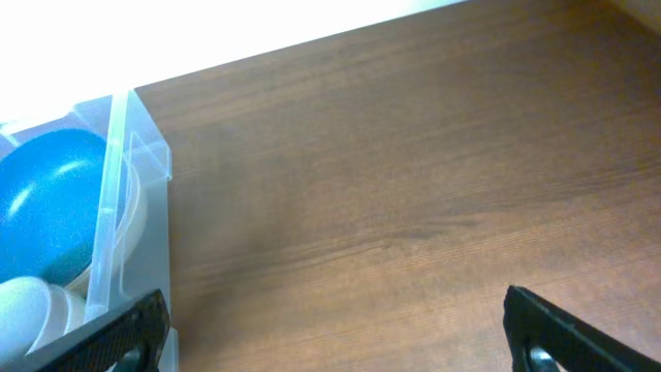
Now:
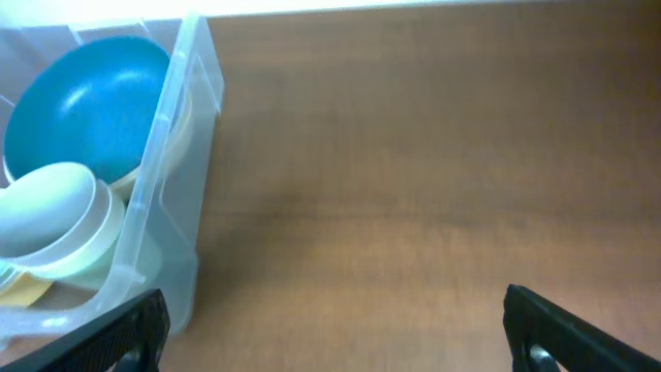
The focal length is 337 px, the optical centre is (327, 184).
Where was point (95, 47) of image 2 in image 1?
[29, 147]
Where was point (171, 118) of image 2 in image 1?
[116, 206]
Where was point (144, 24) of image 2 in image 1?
[75, 109]
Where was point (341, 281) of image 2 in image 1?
[317, 320]
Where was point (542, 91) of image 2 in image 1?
[467, 93]
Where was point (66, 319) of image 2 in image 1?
out of view
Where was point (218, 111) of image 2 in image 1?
[168, 176]
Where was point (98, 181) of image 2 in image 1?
[52, 286]
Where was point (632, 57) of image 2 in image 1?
[536, 46]
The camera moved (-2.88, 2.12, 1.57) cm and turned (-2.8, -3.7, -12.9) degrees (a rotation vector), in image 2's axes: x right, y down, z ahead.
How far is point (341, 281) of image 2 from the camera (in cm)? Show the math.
In image 1: (317, 320)
Lens distortion: small
With the camera's turn undone = (317, 320) rotated by (2.8, 3.7, 12.9) degrees = (311, 298)
Shift in x = 311 − 341 = -30 px
Pixels from centre = 311 − 327 = -16 px
Depth = (focal length × move right − pixels from centre × move ahead) ÷ shift = (337 × (-2.88) − (-16) × 1.57) ÷ (-30) = (-970.56 − (-25.12)) ÷ (-30) = -945.44 ÷ (-30) = 31.5 cm
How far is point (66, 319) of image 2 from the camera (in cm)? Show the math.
In image 1: out of view, so can't triangulate
Depth ≈ 18.4 cm
